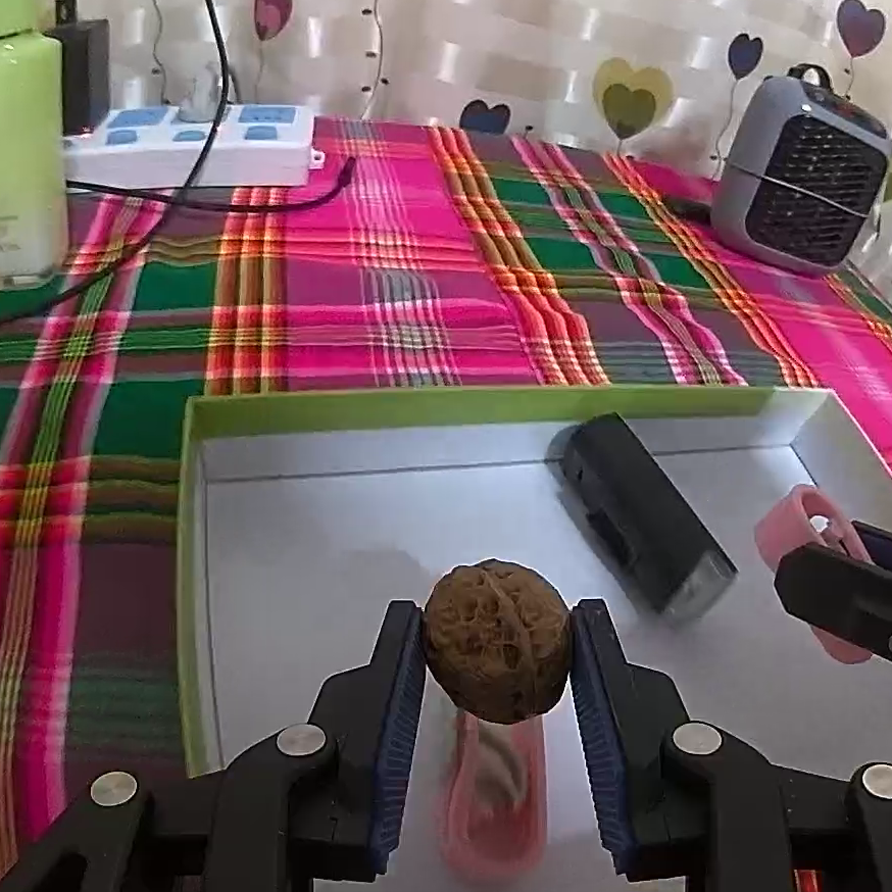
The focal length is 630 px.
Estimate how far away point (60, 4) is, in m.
0.218
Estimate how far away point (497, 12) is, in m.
0.387
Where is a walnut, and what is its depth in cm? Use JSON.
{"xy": [497, 625], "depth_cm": 10.7}
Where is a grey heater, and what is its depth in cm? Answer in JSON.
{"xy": [803, 174], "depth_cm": 34.3}
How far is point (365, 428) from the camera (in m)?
0.183
